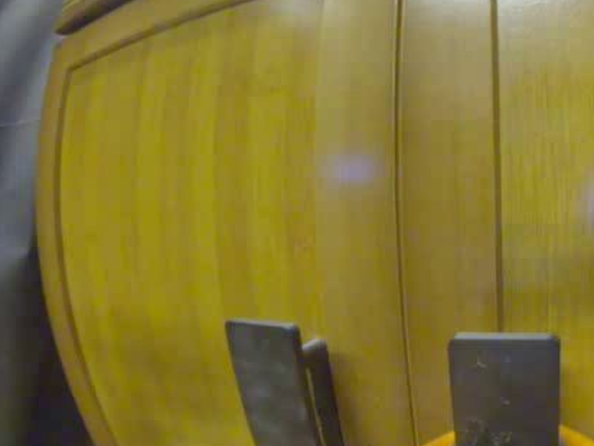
Is the camera more than 0.084 meters away from the spot at (x=287, y=215)?
Answer:
yes
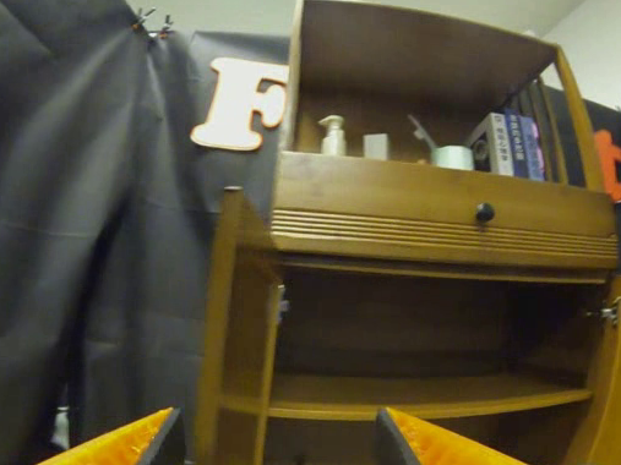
Is the camera more than 0.48 meters away from the spot at (x=319, y=286)?
Answer:
yes
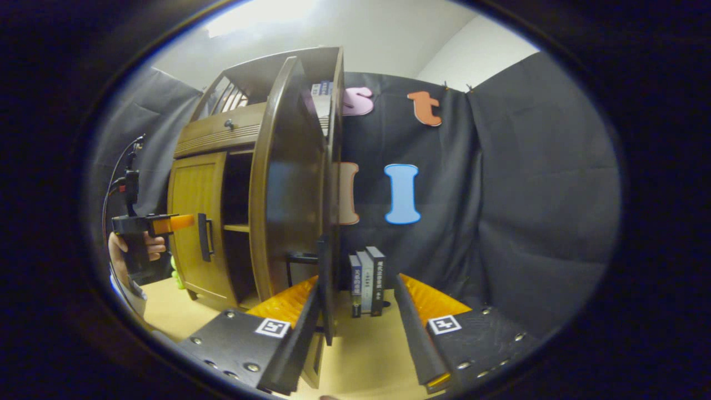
Is the camera more than 2 meters away from the spot at (x=455, y=189)?
Answer:
no
